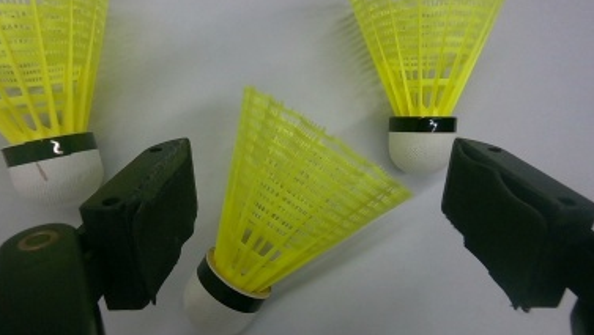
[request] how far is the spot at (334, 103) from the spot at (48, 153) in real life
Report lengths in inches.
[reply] 4.2
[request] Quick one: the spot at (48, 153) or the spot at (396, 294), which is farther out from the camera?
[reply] spot at (396, 294)
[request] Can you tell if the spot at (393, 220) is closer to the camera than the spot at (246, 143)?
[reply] no
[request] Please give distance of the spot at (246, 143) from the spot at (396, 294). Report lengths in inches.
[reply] 3.7
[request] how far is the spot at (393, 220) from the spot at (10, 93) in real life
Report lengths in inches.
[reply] 5.6
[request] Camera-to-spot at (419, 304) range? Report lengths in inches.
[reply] 5.6
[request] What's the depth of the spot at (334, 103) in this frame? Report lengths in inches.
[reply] 6.0
